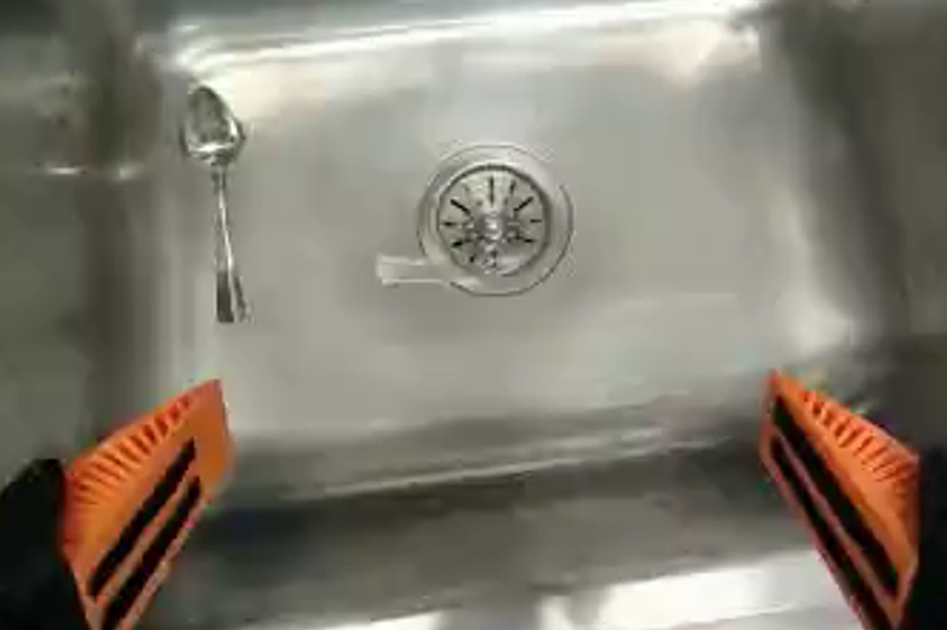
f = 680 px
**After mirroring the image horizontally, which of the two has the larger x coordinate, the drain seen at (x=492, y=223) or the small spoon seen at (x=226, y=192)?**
The small spoon

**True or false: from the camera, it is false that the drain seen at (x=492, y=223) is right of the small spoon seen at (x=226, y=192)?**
False

